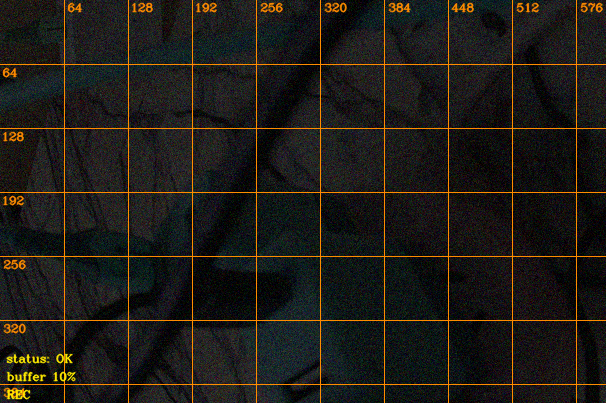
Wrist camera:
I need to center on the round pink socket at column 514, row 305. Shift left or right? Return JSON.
{"result": "right"}
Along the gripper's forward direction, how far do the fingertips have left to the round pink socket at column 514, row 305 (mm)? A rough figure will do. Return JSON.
{"result_mm": 29}
